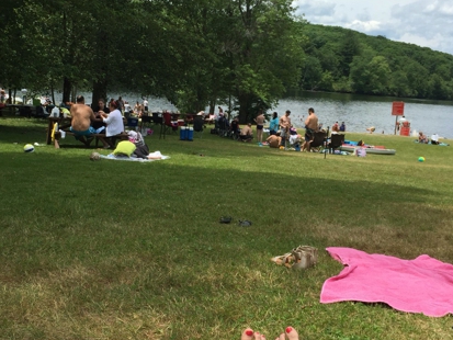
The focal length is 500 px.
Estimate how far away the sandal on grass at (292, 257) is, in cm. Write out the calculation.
Edge pixels: (277, 265), (317, 248)
Real size ≈ 35.7 cm
Size in pixels = √((317 − 277)² + (265 − 248)²) = 43 px
Distance from the camera = focal length × real size / size in pixels = 500 × 35.7 / 43 = 415.1 cm
